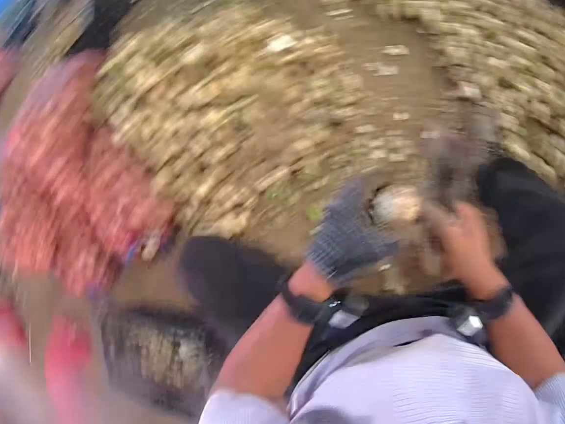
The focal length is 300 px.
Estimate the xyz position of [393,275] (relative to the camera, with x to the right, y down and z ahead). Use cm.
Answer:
(29.7, 16.6, 75.4)

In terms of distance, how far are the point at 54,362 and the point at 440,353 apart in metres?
1.58

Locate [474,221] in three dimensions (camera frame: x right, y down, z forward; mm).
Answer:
(234, 8, 313)

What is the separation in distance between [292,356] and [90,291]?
931 millimetres

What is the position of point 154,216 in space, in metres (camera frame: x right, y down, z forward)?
(-0.370, 0.012, 0.819)

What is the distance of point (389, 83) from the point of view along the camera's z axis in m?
0.78

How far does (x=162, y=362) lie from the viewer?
2.758 feet

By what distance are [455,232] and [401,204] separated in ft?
0.27

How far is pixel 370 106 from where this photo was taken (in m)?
0.80

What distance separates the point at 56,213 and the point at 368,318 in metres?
0.98

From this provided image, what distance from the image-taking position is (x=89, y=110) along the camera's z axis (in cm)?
71.6

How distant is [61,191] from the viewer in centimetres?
78.4

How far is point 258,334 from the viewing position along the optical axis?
13.30 inches

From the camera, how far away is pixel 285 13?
865 millimetres

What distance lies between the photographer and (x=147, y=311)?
874mm

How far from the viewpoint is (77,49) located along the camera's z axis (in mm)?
913

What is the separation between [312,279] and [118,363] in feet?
3.10
